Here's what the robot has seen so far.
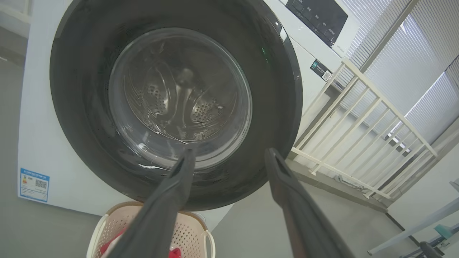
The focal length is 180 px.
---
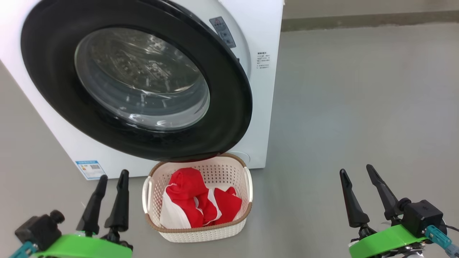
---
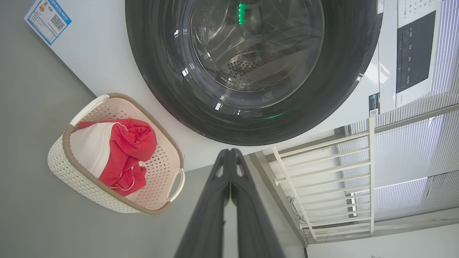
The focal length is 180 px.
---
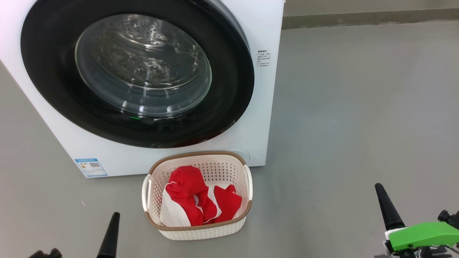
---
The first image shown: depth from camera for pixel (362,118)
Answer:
about 1.70 m
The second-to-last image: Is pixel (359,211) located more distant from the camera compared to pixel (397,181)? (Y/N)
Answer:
Y
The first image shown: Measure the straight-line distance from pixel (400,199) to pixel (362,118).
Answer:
about 1.75 m
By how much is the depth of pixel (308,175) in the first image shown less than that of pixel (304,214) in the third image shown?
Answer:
0.61 m
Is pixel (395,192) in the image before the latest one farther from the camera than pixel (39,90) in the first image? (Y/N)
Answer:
Y
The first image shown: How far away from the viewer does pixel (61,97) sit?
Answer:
about 0.32 m
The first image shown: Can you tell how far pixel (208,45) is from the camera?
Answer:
about 0.35 m
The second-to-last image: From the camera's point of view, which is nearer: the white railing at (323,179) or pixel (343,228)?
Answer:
the white railing at (323,179)
